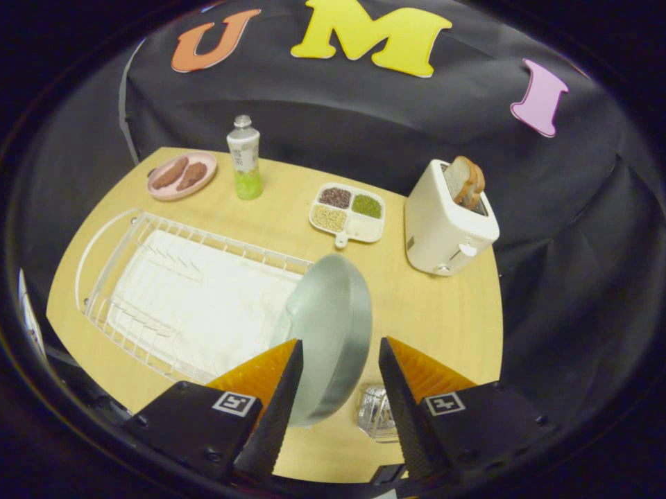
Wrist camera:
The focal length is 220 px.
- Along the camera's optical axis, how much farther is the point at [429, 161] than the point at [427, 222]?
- 156 millimetres
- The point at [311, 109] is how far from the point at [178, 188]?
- 438 millimetres
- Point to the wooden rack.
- No wooden rack in view, so I can't say.
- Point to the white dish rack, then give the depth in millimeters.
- [171, 291], 326 millimetres
